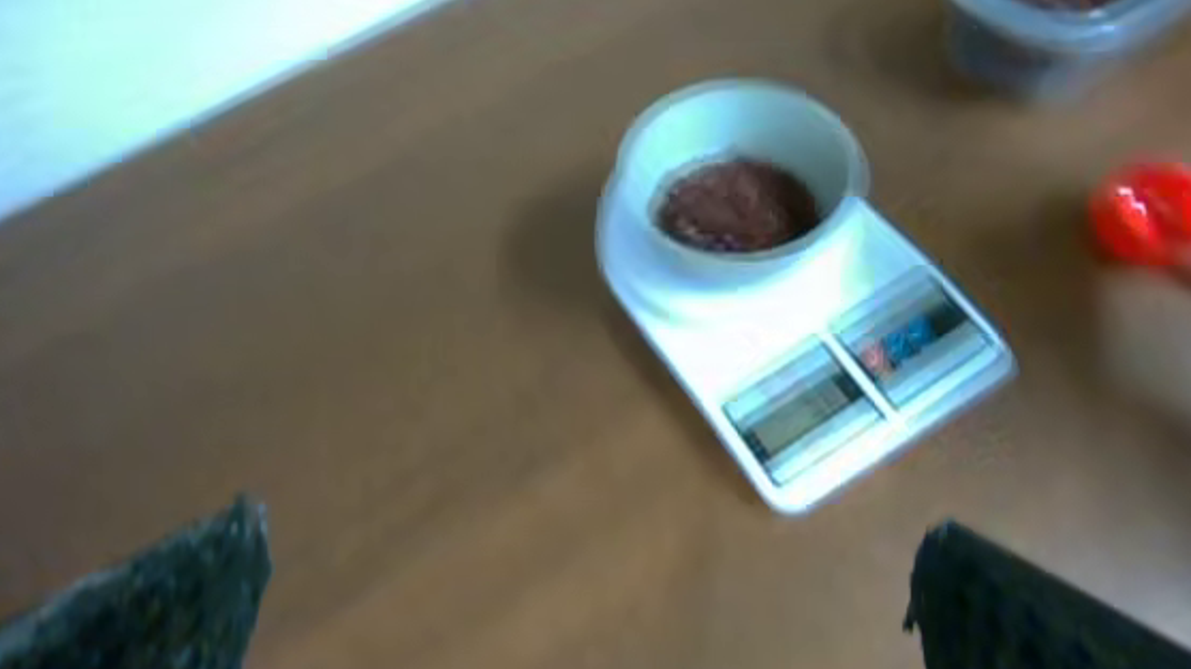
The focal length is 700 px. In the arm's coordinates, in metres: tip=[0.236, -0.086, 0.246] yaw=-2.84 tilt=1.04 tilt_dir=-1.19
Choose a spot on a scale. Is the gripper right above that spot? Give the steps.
Scale: pixel (805, 330)
Going straight down, the gripper lands: below the image
Error right in the image ≈ 0.078 m
Error up in the image ≈ 0.171 m
Image right, in the arm's axes = (cos(yaw), sin(yaw)) = (cos(-2.84), sin(-2.84)) = (-0.955, -0.297)
Image up, in the arm's axes = (-sin(yaw), cos(yaw)) = (0.297, -0.955)
Move = error right · image right + error up · image up = 0.078 · (-0.955, -0.297) + 0.171 · (0.297, -0.955) = (-0.024, -0.186) m
New position = tip + move = (0.236, -0.086) + (-0.024, -0.186) = (0.212, -0.272) m
Length of the move = √((-0.024)² + (-0.186)²) = 0.188 m
Lined up (within 0.02 m)? 0.188 ≥ 0.02, so no
